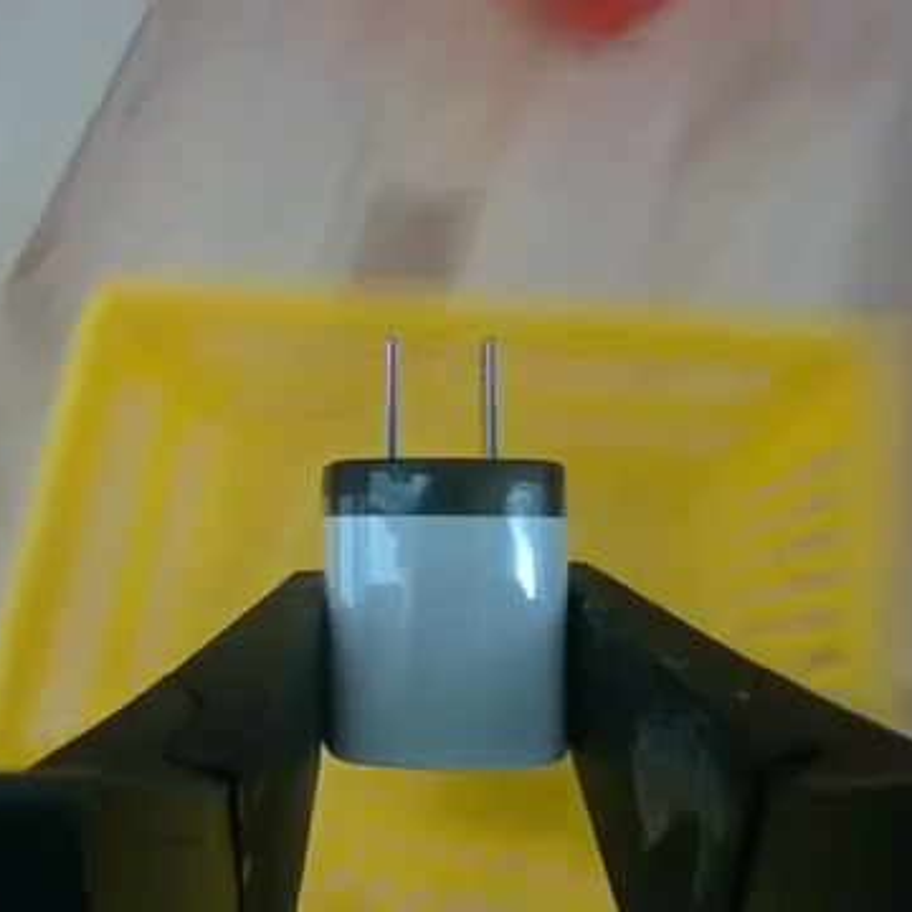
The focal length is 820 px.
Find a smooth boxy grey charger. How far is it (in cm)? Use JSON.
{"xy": [447, 535], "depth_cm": 9.0}
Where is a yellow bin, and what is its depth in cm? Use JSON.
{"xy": [715, 426], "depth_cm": 16.7}
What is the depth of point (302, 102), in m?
0.246
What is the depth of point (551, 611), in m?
0.092
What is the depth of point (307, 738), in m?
0.085
